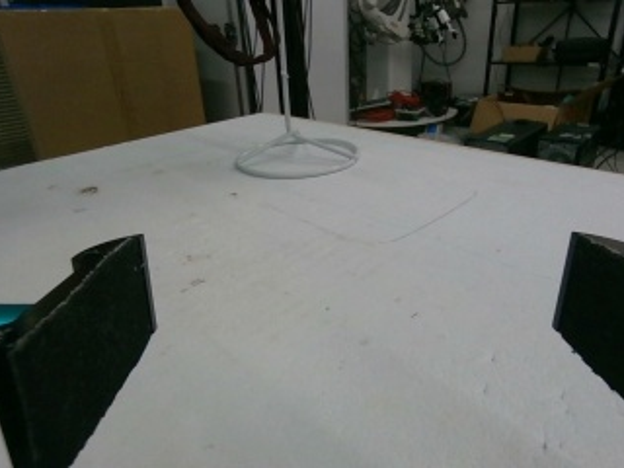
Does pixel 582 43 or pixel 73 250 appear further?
pixel 582 43

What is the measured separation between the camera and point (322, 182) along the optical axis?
15.75 inches

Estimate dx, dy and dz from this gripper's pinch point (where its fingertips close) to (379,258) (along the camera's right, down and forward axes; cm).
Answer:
(3.4, 0.9, 15.4)

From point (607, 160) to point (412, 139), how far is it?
7.835 feet

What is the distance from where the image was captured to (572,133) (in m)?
1.633

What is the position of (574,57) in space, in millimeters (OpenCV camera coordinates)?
(1632, -1099, 2635)

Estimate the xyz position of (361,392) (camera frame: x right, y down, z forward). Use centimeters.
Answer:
(2.0, 6.4, 17.1)

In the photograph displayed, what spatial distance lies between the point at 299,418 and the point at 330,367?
2.9 cm

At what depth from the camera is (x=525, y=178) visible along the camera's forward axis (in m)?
0.375

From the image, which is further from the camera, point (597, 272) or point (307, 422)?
point (307, 422)

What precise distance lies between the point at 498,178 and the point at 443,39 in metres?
3.223

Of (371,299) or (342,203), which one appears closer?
(371,299)

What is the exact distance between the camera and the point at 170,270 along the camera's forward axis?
10.64 inches

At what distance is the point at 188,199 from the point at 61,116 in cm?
168.8

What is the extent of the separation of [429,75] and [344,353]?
385.3 cm

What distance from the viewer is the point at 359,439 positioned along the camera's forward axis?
152mm

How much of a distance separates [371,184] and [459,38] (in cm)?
353.0

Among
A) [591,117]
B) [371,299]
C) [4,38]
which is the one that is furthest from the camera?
[591,117]

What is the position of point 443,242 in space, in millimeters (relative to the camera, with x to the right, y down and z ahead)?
(86, 6, 279)

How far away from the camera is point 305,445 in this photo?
152 millimetres

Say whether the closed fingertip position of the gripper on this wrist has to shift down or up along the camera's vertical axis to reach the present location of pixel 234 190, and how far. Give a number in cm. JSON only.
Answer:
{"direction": "up", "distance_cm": 4.7}

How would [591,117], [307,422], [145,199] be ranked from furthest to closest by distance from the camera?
[591,117], [145,199], [307,422]

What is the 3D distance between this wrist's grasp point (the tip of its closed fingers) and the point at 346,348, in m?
0.095

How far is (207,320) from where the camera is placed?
22.1 cm

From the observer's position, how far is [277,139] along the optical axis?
20.76 inches

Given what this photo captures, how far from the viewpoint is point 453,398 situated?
0.166 meters

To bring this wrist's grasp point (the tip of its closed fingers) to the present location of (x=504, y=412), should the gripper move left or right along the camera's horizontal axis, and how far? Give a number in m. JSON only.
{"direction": "right", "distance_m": 0.064}
